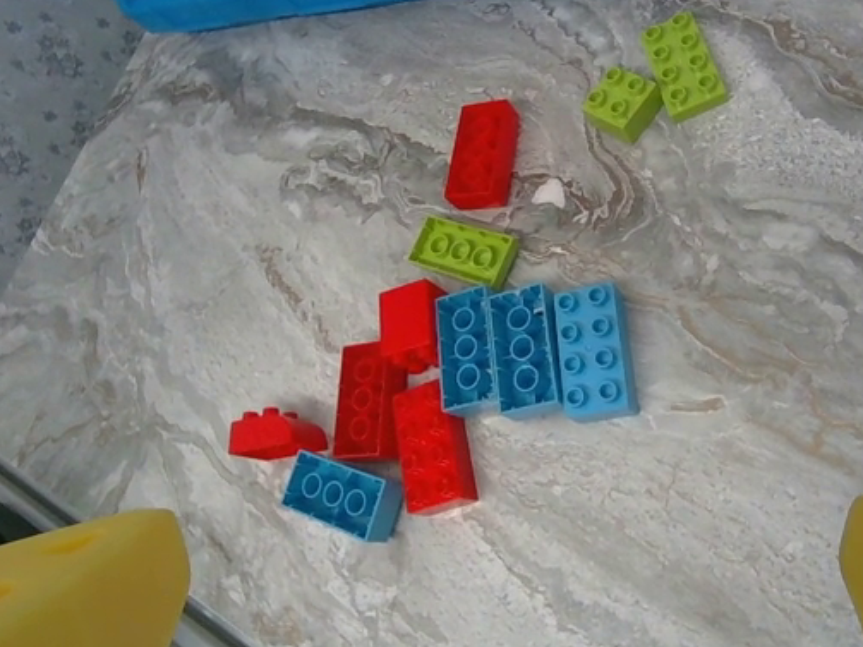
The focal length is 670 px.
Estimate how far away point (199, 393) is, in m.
0.458
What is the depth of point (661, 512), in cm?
30.1
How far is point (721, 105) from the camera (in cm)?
36.2
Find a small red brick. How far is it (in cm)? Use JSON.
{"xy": [277, 433], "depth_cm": 37.4}
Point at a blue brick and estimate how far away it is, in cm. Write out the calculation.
Location: (342, 495)
Opposite edges: (334, 526), (354, 467)
Size in the image = sqrt((354 - 334)^2 + (526 - 467)^2) = 62 px
Real size ≈ 3.1 cm
Depth = focal length * real size / size in the image = 670 * 3.1 / 62 = 33.5 cm
